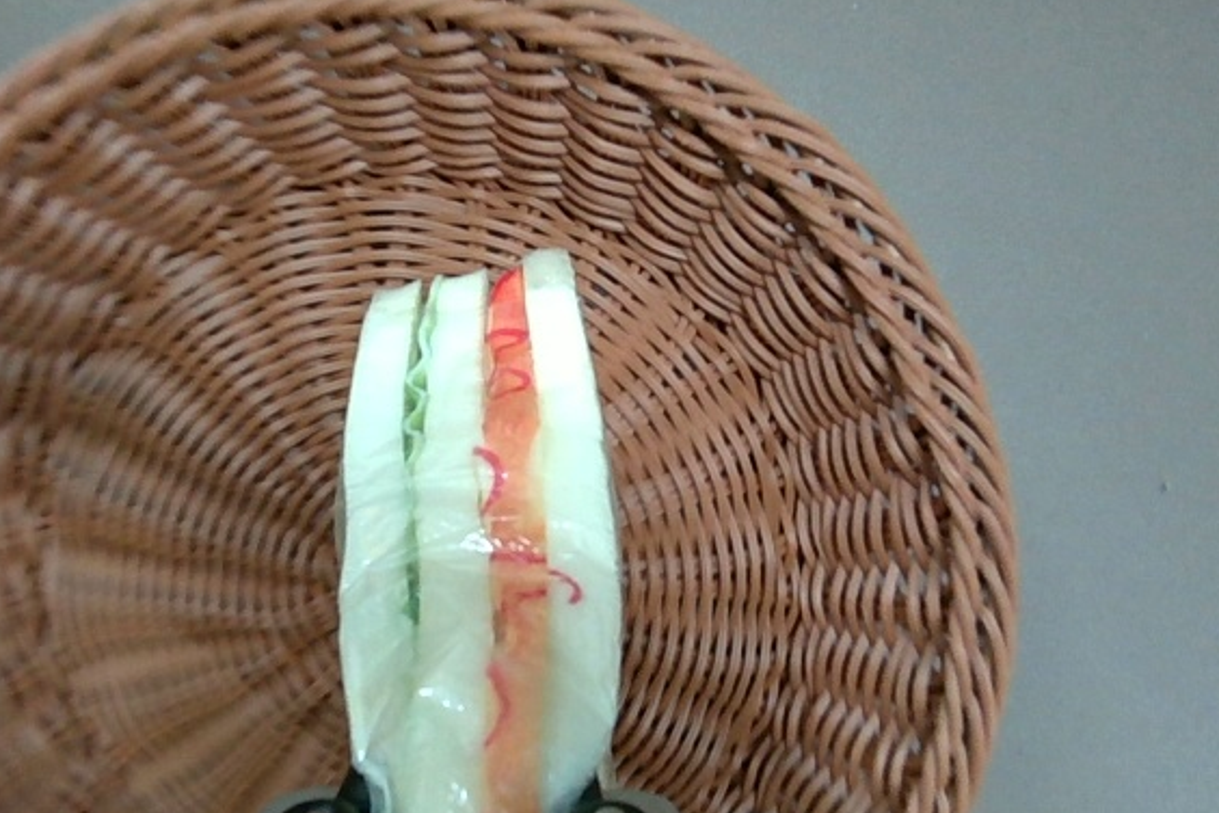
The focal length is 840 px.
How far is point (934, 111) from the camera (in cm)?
23.5
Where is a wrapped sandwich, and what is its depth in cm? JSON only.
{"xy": [478, 604], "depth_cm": 14.2}
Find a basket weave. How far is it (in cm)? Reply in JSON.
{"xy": [111, 496], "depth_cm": 23.3}
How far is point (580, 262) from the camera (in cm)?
22.6
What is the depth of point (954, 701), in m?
0.19
